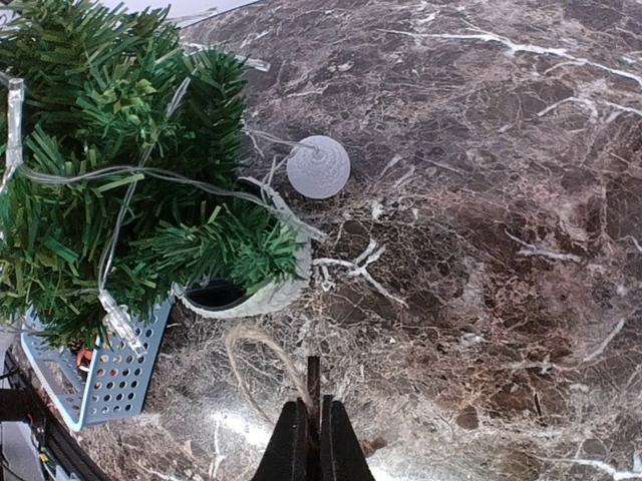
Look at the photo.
Work out which of pixel (527, 246) and pixel (348, 340) is closer to the camera.
(A) pixel (527, 246)
(B) pixel (348, 340)

A

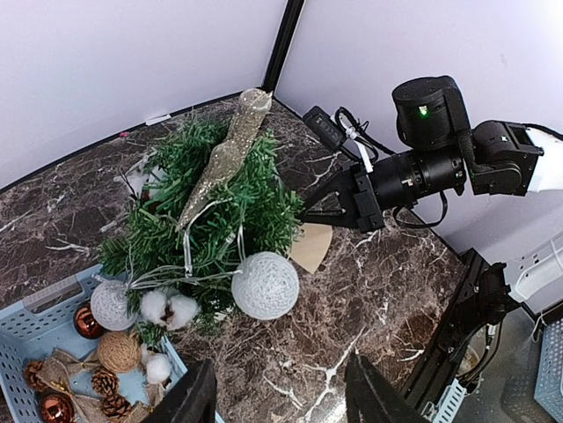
Work out which of pixel (119, 109) and pixel (235, 350) is closer to the camera.
(A) pixel (119, 109)
(B) pixel (235, 350)

B

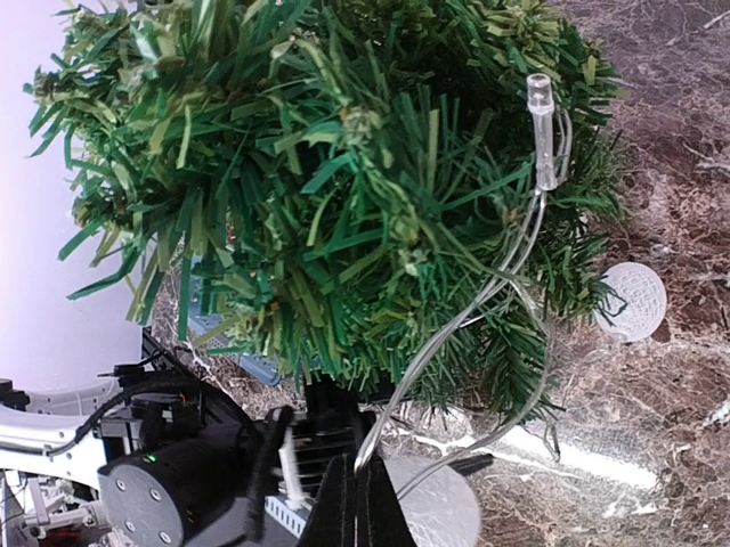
Work out which of pixel (61, 223) and pixel (496, 513) is closer to the camera.
(A) pixel (496, 513)
(B) pixel (61, 223)

A

